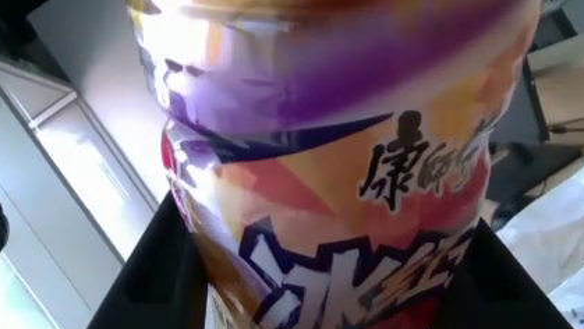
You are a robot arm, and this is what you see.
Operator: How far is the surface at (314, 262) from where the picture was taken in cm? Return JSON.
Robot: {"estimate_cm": 7.5}
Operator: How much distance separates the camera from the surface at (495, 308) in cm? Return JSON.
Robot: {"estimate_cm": 8.0}
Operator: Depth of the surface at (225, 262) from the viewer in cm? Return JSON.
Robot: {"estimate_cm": 8.2}
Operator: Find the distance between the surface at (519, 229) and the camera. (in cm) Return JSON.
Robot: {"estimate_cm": 64.4}
